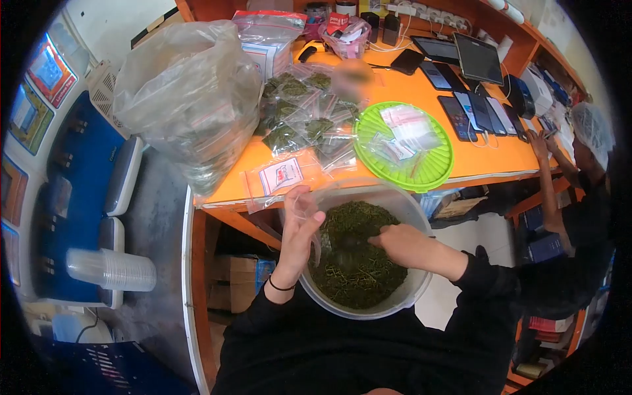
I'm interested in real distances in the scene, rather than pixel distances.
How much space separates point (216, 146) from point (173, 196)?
0.226 meters

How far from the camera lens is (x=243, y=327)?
1.030 ft

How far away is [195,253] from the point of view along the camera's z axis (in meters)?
0.415

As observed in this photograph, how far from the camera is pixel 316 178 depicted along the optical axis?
395 mm

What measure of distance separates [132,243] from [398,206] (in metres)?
0.700

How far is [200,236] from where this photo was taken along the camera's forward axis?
44.2cm

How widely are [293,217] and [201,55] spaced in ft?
0.818

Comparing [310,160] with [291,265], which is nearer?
[291,265]

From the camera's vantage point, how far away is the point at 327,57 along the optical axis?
55.7 centimetres

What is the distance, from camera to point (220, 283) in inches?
35.51

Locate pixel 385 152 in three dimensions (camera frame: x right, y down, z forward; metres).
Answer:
(0.157, -0.093, 0.405)

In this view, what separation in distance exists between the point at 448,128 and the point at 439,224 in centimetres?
78.1

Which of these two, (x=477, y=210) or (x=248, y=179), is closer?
(x=248, y=179)

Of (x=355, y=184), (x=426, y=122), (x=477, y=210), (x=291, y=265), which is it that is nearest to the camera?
(x=291, y=265)

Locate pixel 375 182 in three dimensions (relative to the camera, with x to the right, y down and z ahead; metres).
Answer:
(0.124, -0.026, 0.386)

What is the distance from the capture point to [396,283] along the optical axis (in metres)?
0.359

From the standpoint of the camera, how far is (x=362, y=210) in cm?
43.8

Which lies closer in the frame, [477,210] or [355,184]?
[355,184]

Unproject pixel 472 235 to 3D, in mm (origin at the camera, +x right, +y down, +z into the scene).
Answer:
(1119, 272, 1069)

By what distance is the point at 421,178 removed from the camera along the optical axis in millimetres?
376

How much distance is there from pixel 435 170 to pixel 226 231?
955mm

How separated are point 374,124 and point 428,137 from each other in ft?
0.445

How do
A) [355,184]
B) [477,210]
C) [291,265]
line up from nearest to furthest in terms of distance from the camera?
[291,265] → [355,184] → [477,210]
